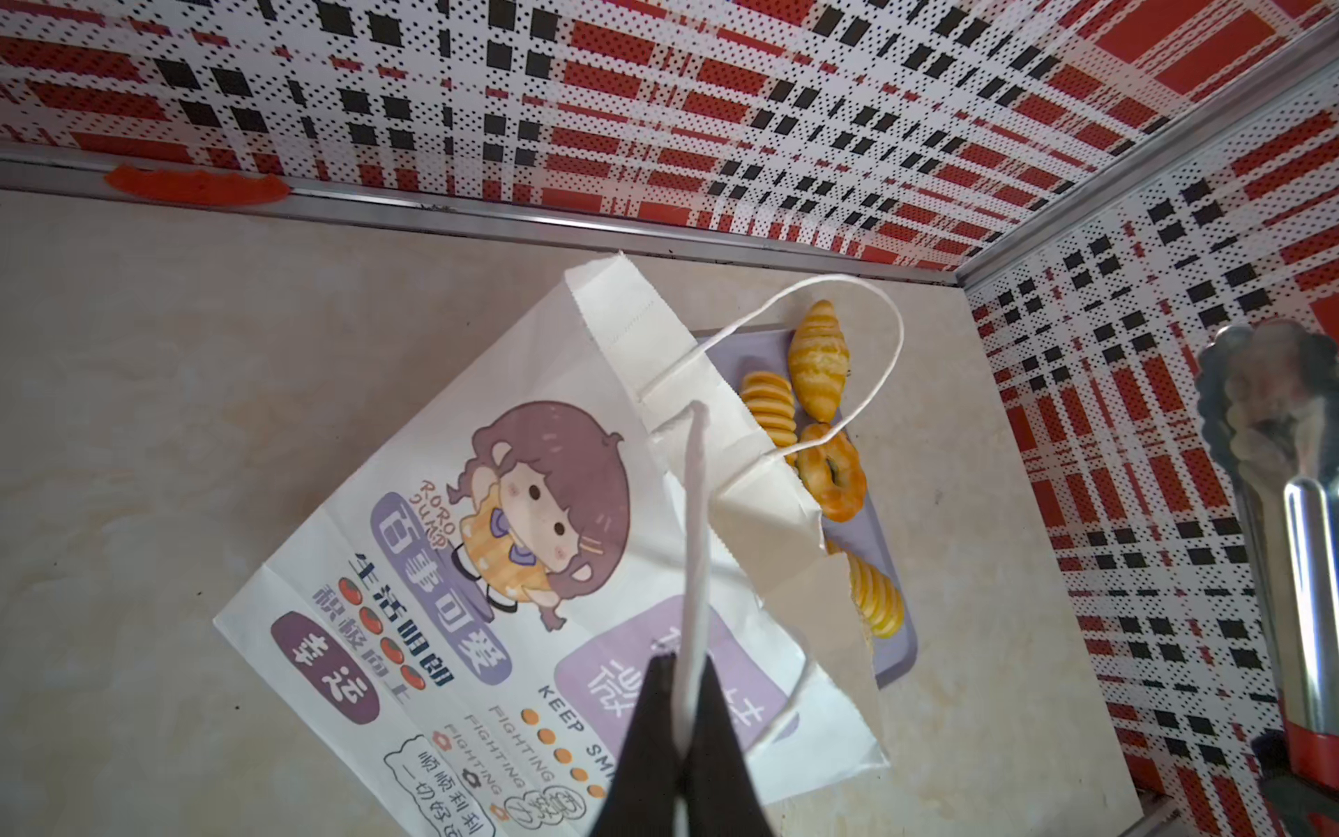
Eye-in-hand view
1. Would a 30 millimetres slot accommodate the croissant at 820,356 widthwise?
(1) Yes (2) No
(2)
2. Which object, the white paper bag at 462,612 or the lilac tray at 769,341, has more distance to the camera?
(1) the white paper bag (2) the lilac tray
(2)
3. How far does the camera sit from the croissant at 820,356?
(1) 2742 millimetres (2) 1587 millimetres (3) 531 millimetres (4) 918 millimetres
(3)
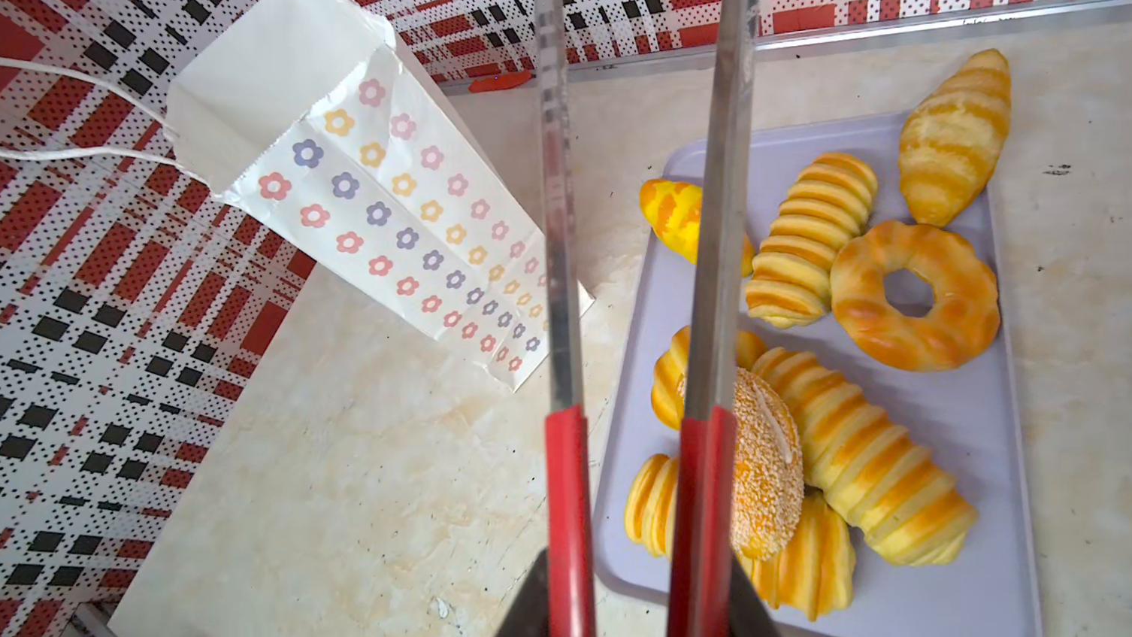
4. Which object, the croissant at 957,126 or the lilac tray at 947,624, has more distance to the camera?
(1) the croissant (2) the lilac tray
(1)
